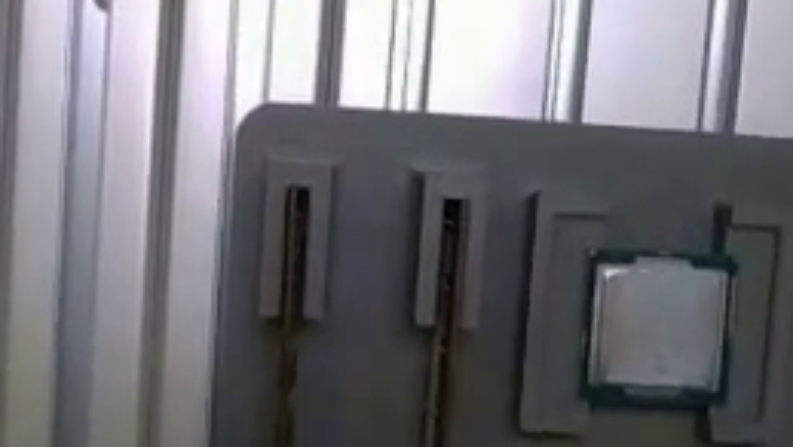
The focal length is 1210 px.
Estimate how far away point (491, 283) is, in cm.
29.7
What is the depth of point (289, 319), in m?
0.29
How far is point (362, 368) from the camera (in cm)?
30.0
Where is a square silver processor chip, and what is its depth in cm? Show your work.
Location: (656, 347)
Edge pixels: (654, 406), (662, 256)
Size in pixels = √((662 - 654)² + (406 - 256)²) = 150 px
True size ≈ 3.7 cm
Distance = focal length × true size / size in pixels = 1210 × 3.7 / 150 = 29.8 cm
